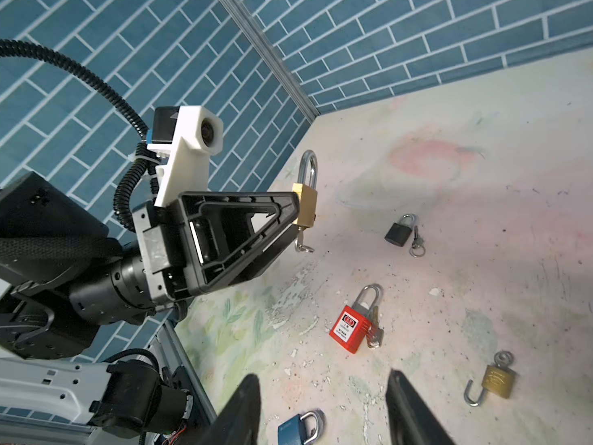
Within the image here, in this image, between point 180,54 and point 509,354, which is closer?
point 509,354

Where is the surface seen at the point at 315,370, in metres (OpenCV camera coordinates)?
(0.028, 0.192, 0.373)

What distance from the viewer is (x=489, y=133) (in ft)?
1.310

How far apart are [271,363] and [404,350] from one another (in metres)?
0.220

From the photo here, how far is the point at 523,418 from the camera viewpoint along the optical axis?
21.2 cm

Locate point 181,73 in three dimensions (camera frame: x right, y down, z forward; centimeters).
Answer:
(-28.2, -34.6, 71.5)

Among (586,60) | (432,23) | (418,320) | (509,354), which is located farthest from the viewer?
(432,23)

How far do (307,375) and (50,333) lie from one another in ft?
0.925

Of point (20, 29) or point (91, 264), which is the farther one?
point (20, 29)

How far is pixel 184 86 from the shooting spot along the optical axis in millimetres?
723

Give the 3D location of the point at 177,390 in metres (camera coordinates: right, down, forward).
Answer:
(-0.205, 0.274, 0.487)

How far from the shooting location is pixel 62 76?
0.597 m

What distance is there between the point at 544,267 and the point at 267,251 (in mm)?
281

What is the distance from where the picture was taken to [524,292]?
26.0cm

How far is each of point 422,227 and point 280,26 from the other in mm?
640

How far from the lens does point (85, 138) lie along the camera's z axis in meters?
0.628

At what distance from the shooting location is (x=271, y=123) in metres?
0.872

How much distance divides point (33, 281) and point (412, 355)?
1.138 ft

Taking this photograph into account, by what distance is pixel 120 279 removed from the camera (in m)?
0.219

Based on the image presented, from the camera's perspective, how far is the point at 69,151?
618mm

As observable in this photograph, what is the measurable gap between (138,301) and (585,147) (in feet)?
1.612

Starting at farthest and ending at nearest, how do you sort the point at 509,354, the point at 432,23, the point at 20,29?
1. the point at 20,29
2. the point at 432,23
3. the point at 509,354

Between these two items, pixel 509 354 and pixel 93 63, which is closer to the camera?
pixel 509 354
